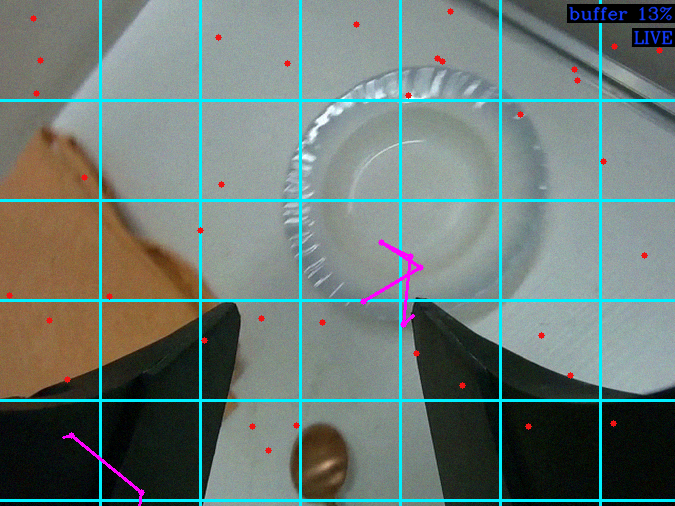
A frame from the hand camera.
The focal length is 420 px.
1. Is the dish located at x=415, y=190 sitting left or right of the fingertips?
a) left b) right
b
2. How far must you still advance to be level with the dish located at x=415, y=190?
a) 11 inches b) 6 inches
b
